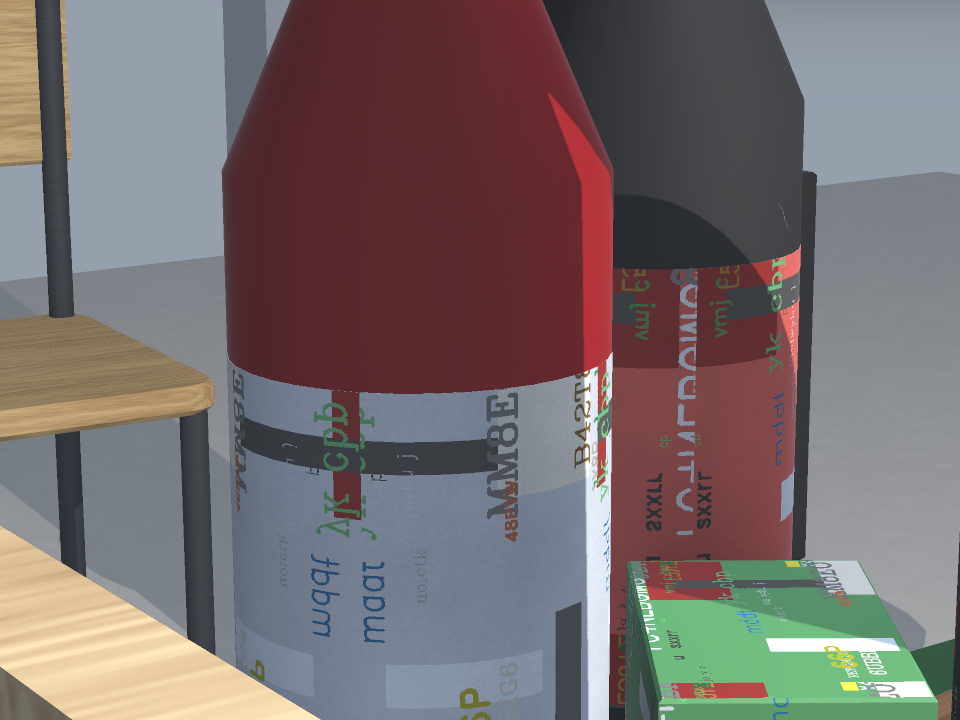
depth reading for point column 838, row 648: 46 cm
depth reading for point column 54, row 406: 206 cm
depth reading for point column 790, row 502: 55 cm
